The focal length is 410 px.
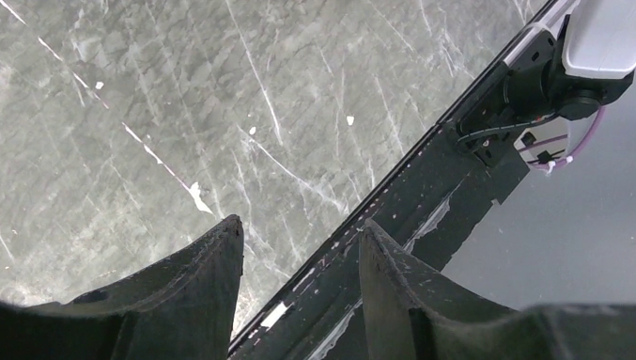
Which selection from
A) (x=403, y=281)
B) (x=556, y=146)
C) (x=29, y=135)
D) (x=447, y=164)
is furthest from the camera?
(x=556, y=146)

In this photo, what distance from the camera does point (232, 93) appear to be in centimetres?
39.9

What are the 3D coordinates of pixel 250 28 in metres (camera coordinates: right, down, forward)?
(-0.068, -0.153, 0.407)

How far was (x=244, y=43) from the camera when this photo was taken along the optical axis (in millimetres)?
405

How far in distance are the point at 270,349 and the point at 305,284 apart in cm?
7.1

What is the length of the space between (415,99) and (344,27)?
0.374 ft

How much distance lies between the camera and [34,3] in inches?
13.65

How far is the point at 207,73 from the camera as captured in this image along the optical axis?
392mm

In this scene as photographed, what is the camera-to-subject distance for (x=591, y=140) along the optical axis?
551mm

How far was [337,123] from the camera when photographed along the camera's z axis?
434mm

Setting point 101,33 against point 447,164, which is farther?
point 447,164

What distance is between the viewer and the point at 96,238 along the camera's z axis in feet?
1.167

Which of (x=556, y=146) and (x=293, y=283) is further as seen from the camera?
(x=556, y=146)

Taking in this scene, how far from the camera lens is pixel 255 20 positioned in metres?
0.409

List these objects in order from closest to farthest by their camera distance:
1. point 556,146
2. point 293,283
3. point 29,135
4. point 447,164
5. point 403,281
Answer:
1. point 403,281
2. point 29,135
3. point 293,283
4. point 447,164
5. point 556,146

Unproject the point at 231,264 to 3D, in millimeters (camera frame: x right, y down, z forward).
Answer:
(-26, 26, 124)

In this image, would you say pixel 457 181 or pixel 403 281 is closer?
pixel 403 281

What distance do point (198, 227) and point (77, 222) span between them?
10.2cm

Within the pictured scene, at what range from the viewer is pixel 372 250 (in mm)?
114

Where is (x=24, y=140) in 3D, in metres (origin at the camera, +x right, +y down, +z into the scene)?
(-0.249, -0.034, 0.341)

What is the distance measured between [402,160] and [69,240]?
13.61 inches

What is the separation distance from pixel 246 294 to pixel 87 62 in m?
0.258

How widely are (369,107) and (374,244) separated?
0.348 metres
